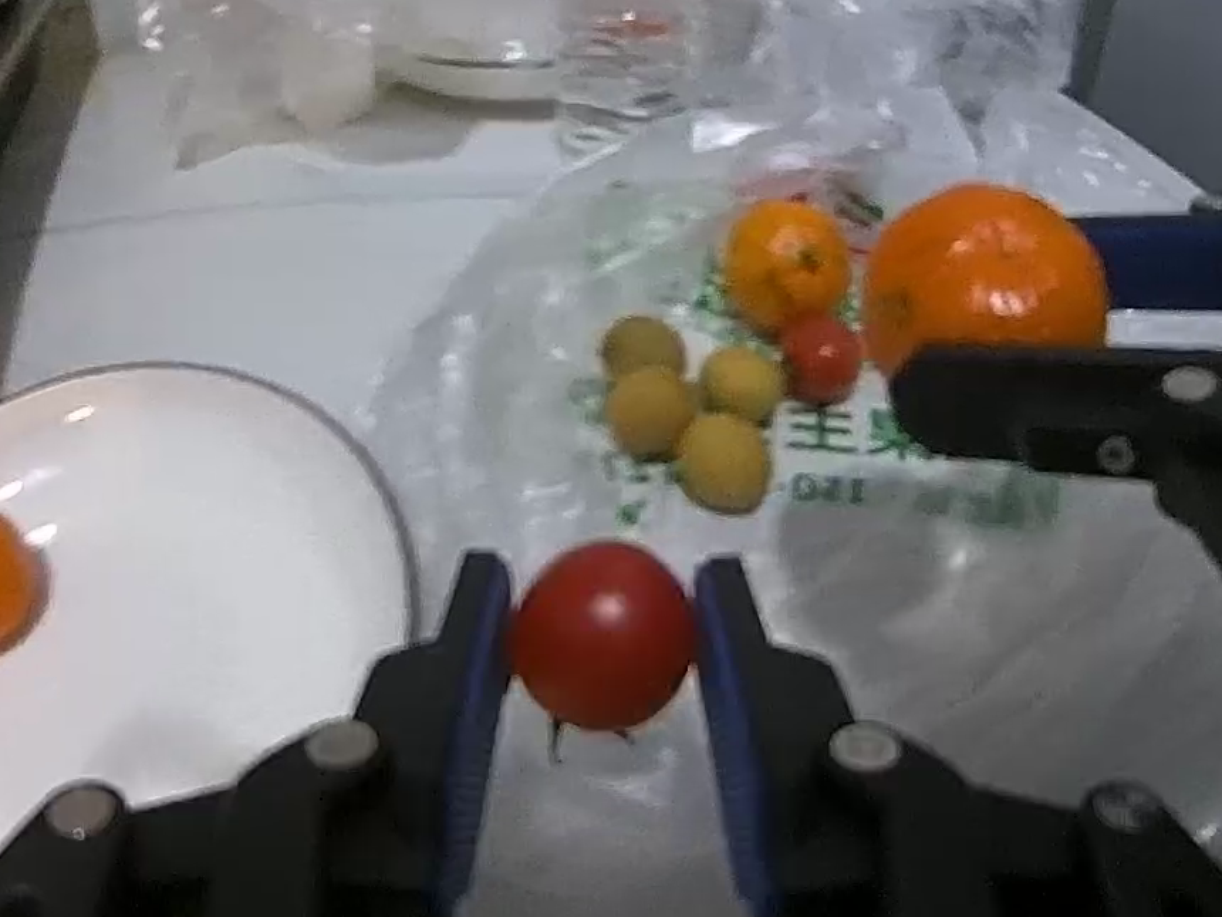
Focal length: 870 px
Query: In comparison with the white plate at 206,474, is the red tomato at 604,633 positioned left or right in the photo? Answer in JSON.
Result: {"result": "right"}
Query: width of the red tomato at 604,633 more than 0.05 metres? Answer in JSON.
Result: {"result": false}
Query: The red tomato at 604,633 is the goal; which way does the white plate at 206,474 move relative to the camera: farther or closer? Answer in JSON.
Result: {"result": "closer"}
